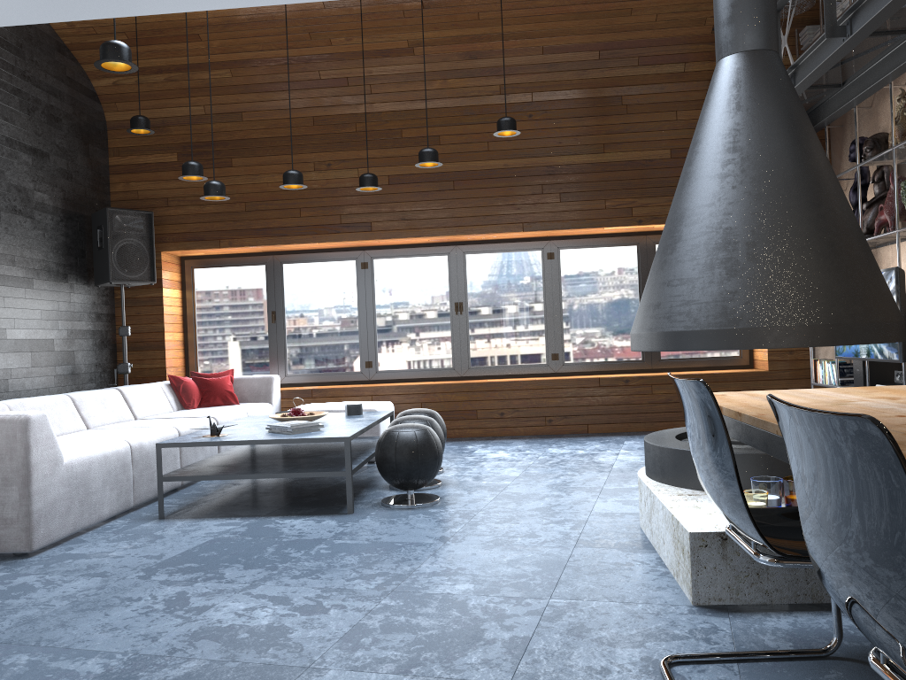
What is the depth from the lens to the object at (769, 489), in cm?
296.6
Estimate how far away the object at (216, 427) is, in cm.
471.3
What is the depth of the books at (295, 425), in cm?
475.6
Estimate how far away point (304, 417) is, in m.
5.253
